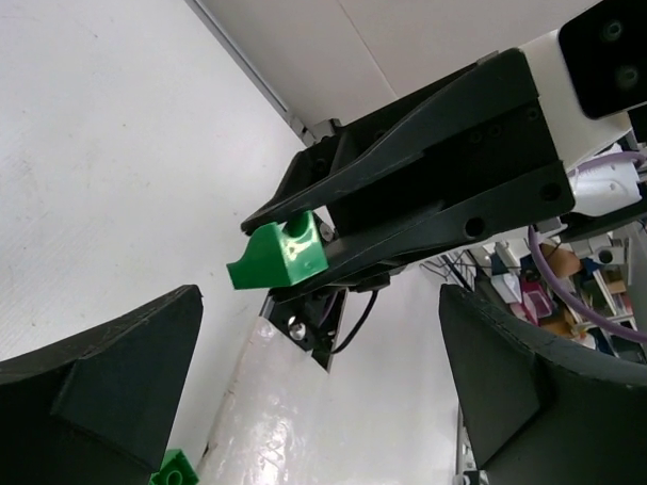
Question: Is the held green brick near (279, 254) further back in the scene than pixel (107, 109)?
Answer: no

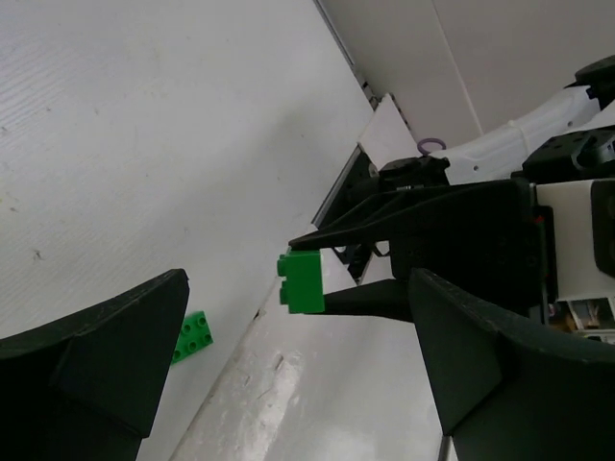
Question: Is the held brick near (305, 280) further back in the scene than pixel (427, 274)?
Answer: yes

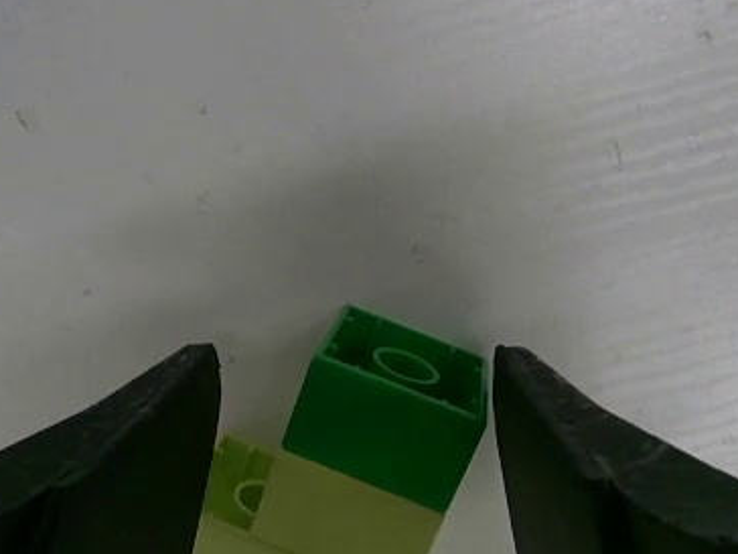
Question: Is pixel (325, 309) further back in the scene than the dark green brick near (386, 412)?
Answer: yes

